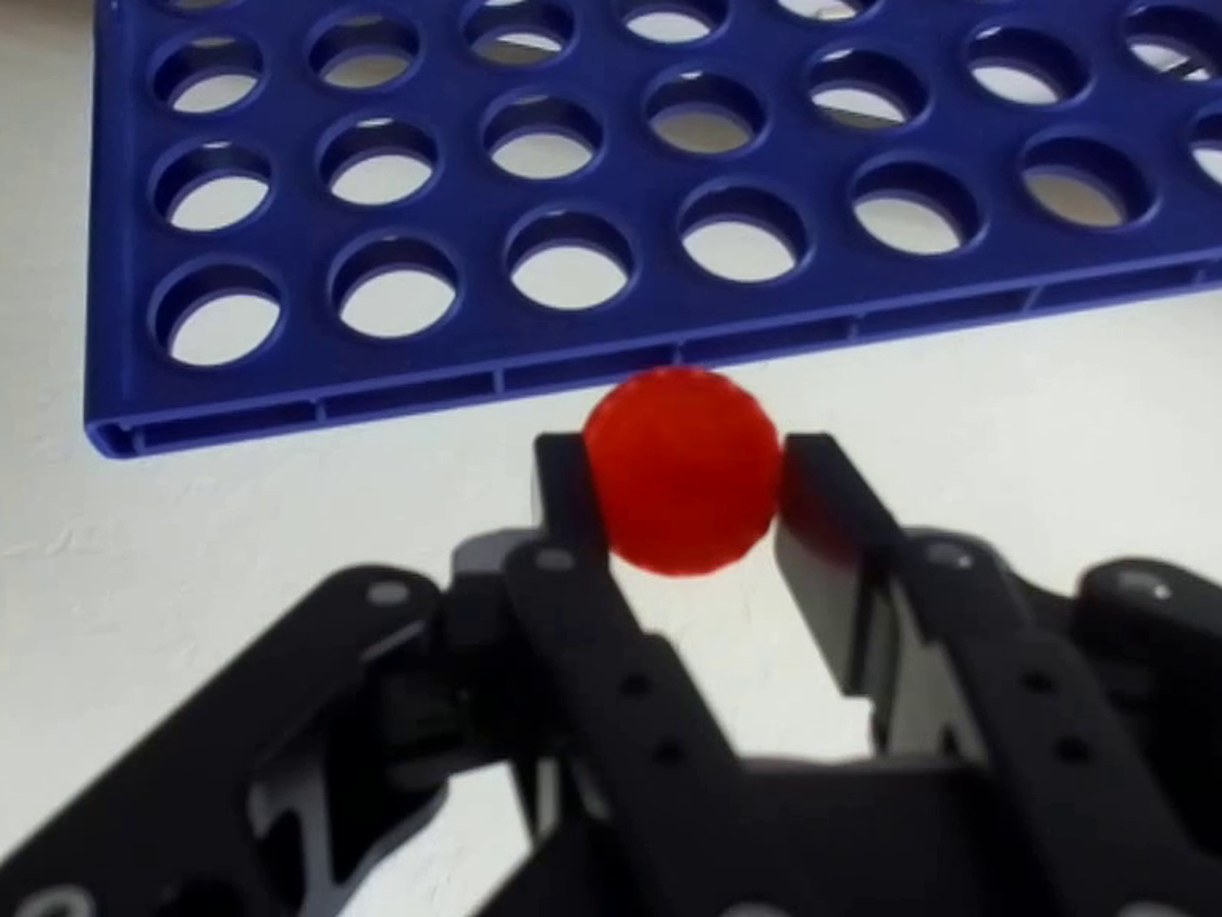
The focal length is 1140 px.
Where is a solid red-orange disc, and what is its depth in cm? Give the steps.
Position in the image: (683, 446)
Edge pixels: (665, 367), (711, 571)
Apparent size = sqrt((711 - 665)^2 + (571 - 367)^2) = 209 px
Real size: about 2.9 cm
Distance from the camera = focal length * real size / apparent size = 1140 * 2.9 / 209 = 15.8 cm
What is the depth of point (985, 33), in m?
0.246
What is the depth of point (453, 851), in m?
0.373
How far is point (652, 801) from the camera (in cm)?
8.2
